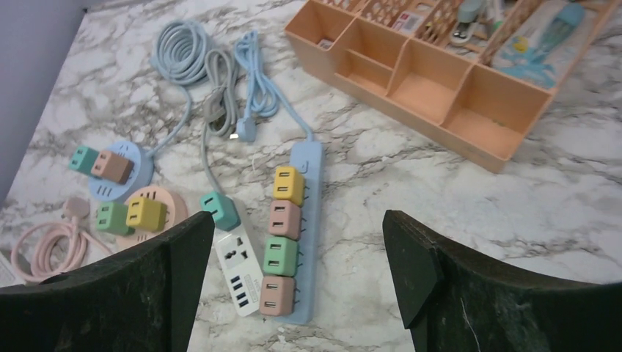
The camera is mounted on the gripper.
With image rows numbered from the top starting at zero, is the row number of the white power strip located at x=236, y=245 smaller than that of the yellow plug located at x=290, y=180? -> no
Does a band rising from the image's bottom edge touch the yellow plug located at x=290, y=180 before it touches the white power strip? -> no
